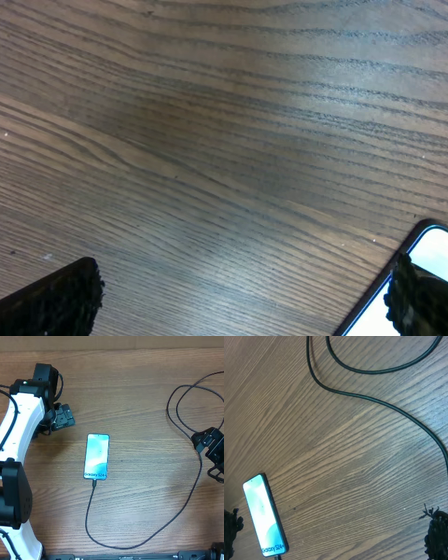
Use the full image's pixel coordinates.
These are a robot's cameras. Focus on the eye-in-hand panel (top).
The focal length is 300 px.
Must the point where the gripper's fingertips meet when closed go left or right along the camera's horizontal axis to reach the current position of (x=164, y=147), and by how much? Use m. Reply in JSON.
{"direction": "left", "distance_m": 0.042}

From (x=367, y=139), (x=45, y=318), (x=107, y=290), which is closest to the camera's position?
(x=45, y=318)

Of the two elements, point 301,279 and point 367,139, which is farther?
point 301,279

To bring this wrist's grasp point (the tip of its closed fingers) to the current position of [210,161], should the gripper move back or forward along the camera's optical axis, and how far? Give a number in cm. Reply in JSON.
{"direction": "forward", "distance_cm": 8.5}

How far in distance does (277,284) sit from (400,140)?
119mm

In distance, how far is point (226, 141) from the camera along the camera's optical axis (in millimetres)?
176

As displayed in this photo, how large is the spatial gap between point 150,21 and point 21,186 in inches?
5.17

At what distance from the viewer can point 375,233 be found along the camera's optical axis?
0.180 m

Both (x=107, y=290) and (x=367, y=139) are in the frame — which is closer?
(x=367, y=139)

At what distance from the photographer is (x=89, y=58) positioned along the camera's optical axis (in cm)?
17.2

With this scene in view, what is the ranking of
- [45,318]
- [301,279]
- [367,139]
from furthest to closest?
[301,279] > [367,139] > [45,318]

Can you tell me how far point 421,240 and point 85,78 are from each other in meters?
0.216

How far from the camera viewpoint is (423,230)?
0.559 ft

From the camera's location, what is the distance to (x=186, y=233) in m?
0.196

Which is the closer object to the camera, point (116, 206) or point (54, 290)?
point (54, 290)

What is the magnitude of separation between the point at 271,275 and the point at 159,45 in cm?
15.5

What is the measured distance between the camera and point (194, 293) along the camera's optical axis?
0.209 metres

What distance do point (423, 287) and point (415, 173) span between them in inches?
4.34

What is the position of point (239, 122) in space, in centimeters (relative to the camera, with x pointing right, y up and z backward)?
(0.9, 2.6, -17.1)

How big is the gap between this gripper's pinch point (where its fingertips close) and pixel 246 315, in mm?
134

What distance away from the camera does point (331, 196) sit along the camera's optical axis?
17.7 centimetres

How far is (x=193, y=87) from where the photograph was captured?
16.9cm

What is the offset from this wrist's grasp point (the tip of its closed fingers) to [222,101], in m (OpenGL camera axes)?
(-0.008, 0.071, -0.075)

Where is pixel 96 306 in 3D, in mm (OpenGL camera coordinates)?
(-40, -44, -99)

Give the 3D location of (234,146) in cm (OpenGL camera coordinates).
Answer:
(0.7, 1.3, -17.6)

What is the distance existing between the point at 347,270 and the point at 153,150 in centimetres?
14.4

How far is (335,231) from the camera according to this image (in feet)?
0.601
